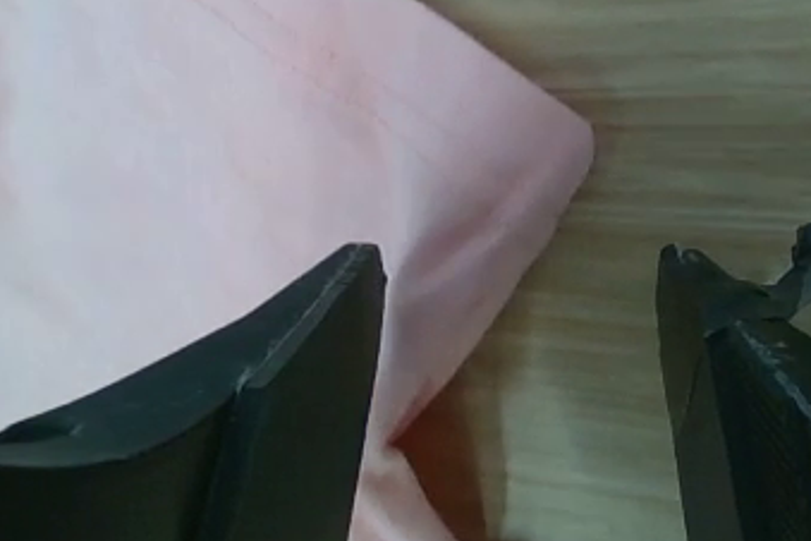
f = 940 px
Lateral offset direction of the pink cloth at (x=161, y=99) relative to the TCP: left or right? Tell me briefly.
Easy: left.

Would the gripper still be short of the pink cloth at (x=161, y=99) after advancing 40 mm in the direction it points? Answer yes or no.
yes

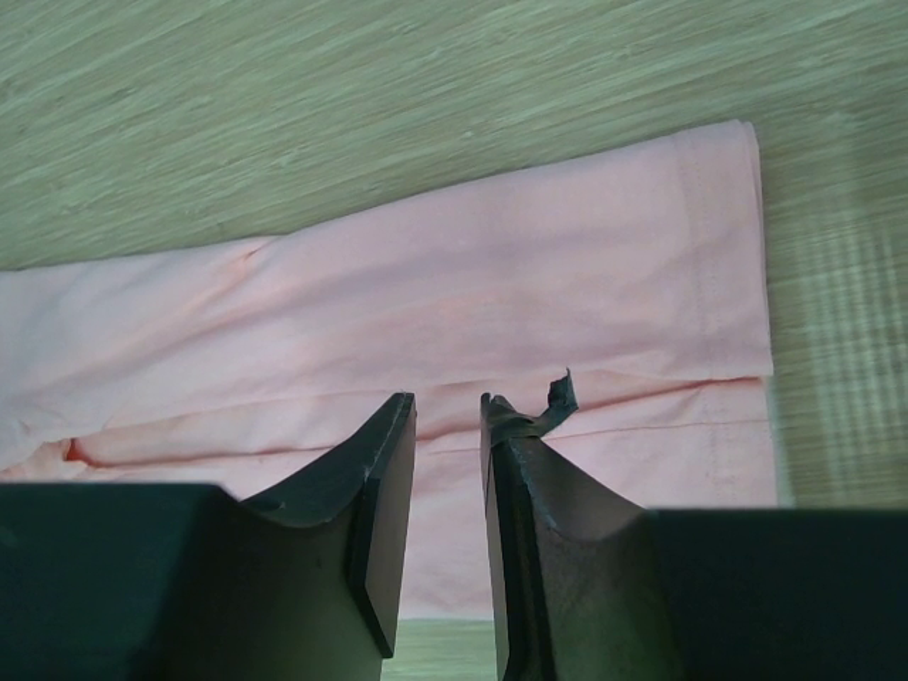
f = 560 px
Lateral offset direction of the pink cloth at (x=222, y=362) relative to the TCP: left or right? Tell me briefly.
Easy: left.

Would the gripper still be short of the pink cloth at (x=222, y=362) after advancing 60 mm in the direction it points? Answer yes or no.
yes

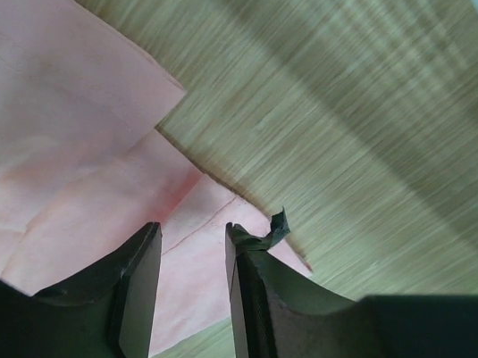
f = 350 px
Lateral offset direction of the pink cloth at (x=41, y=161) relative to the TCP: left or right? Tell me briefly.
Easy: left.

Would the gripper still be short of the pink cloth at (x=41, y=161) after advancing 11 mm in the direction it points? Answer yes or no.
yes

